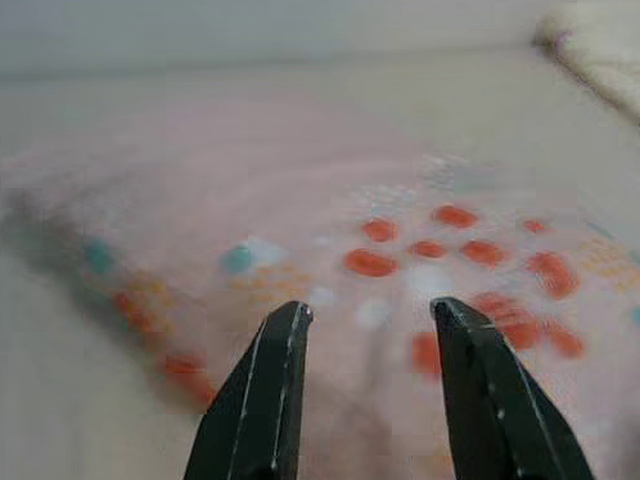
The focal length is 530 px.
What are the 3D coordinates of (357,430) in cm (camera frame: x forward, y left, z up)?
(28.5, -2.1, -10.3)

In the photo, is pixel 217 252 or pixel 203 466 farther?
pixel 217 252

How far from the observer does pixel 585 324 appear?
0.300 meters

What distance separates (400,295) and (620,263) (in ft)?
0.525

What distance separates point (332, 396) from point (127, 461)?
198 mm

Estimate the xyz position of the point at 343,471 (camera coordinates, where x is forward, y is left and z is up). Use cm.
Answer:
(29.5, -1.3, -12.9)

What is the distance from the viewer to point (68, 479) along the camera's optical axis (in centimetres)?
38.8

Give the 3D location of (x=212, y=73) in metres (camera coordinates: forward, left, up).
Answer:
(0.853, 0.175, 0.271)

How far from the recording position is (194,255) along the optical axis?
0.369 metres

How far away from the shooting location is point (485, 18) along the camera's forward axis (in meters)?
0.904

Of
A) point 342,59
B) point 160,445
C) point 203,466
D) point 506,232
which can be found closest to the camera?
point 203,466

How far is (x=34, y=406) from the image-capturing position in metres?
0.429

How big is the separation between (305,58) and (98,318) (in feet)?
1.876

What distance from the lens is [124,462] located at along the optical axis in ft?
1.299

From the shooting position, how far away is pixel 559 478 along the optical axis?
6.6 centimetres

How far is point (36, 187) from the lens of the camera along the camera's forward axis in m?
0.454

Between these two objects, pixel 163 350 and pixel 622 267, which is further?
pixel 163 350

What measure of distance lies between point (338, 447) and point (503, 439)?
9.40 inches

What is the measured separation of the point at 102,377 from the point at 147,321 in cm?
8.9

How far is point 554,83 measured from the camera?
868 millimetres

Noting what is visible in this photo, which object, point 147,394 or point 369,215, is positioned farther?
point 147,394

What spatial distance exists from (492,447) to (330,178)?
34.2cm

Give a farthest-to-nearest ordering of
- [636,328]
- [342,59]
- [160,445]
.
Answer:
[342,59], [160,445], [636,328]
